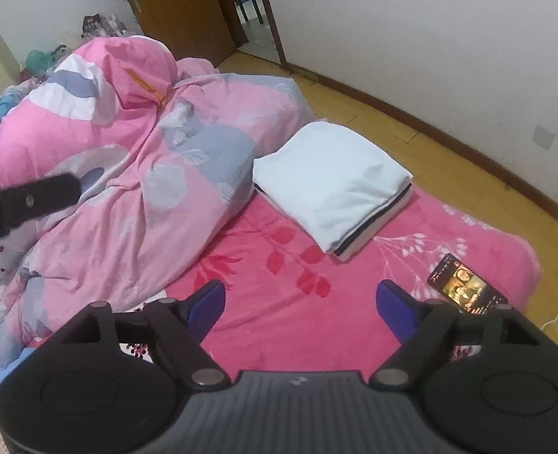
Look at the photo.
Okay, point (267,236) versus point (431,76): which one's closer to the camera? Answer in a sentence. Point (267,236) is closer.
Please tell me the depth of point (466,11) as seen from the camera. Report lengths in inches. Tell me briefly. Close to 28.1 in.
What's the straight distance from the heaped pink quilt at (135,172) over to point (431,76)? Report lengths in inches. Tell me briefly. approx 44.7 in
